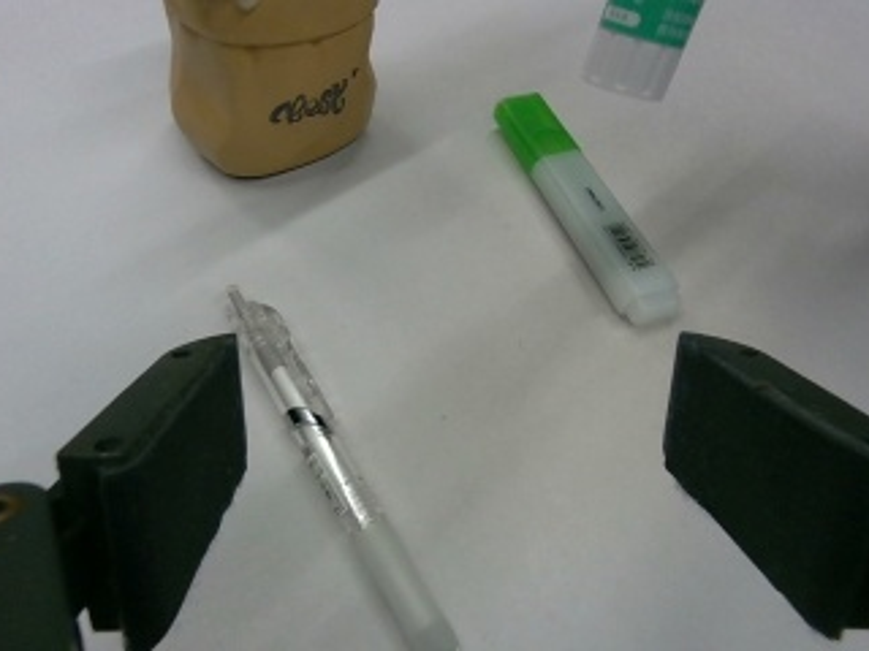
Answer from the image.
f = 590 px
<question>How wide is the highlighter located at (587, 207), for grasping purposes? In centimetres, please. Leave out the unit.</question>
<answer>2.3</answer>
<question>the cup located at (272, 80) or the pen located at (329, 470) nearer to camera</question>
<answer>pen</answer>
